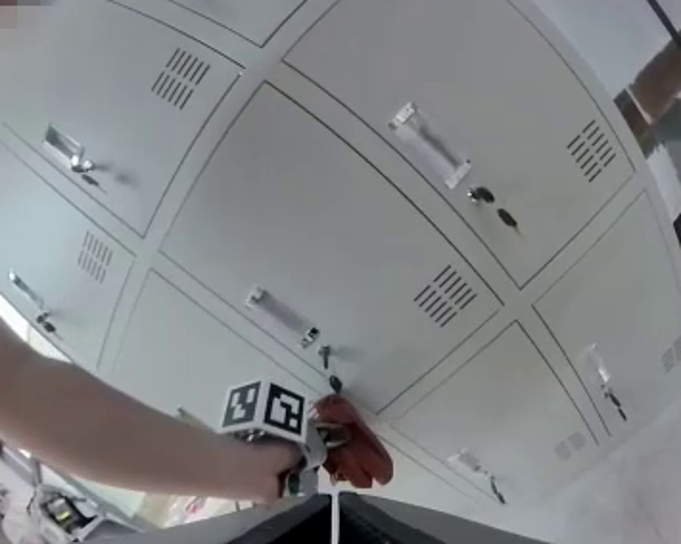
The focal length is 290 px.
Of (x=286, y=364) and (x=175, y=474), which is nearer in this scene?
(x=175, y=474)

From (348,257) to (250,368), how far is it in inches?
9.00

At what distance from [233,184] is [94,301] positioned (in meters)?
0.318

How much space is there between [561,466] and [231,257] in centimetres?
75.9

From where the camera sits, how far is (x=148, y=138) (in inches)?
13.81

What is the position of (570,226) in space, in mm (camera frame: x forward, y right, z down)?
(356, 313, -79)

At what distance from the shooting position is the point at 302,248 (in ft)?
1.241

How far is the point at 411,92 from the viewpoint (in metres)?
0.336

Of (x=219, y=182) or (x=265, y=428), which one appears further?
(x=219, y=182)

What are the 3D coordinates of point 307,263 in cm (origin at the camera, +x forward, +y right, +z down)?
(38.3, -4.2, -1.2)

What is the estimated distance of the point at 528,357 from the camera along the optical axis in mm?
399

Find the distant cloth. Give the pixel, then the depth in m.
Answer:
(355, 441), 0.366 m

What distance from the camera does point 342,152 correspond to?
353 millimetres

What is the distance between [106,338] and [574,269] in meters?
0.760

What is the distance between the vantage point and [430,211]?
1.193 feet

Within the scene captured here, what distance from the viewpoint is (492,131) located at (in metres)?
0.340

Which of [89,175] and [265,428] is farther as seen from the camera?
[89,175]

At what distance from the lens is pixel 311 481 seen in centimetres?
27.8
